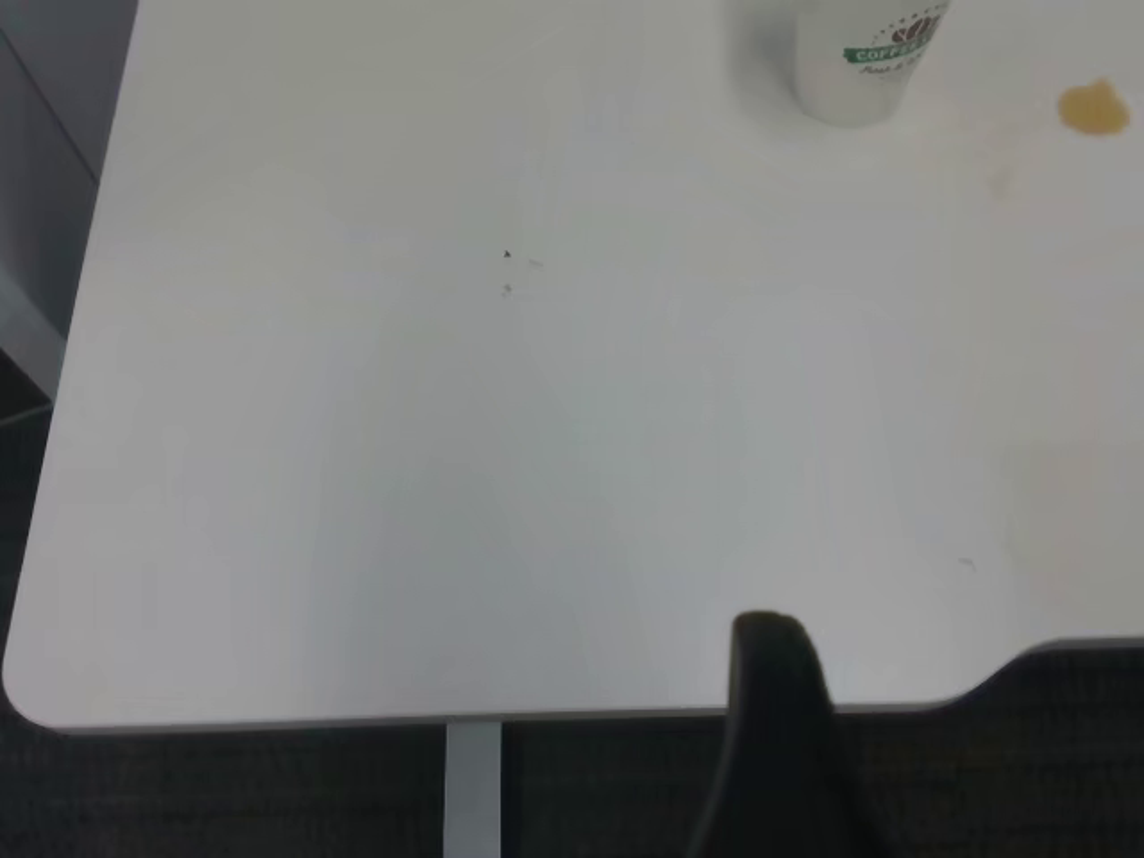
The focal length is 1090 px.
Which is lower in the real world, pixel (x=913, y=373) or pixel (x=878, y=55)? Pixel (x=913, y=373) is lower.
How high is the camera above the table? It's 465 mm up.
